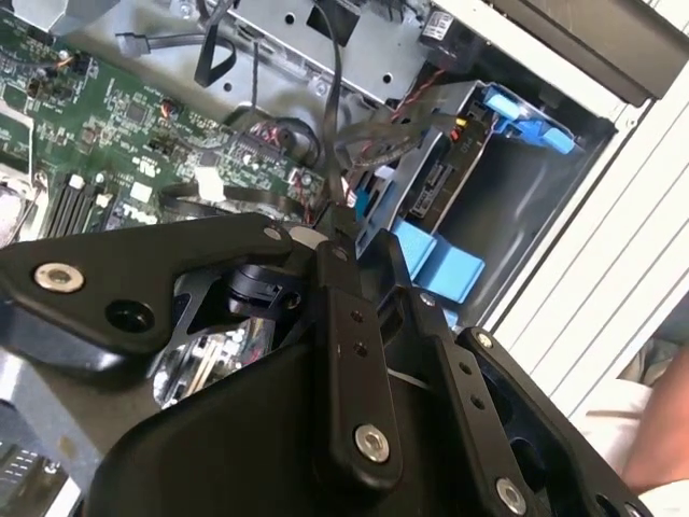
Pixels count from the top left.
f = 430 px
camera range to the spot at pixel (x=333, y=383) (cm): 7.2
the spot at pixel (x=444, y=327) or the spot at pixel (x=557, y=138) farther away: spot at pixel (x=557, y=138)
range delta the spot at pixel (x=649, y=320) minus the spot at pixel (x=247, y=63) (cm): 13.5
the spot at pixel (x=194, y=17) z distance from camera (cm): 29.1
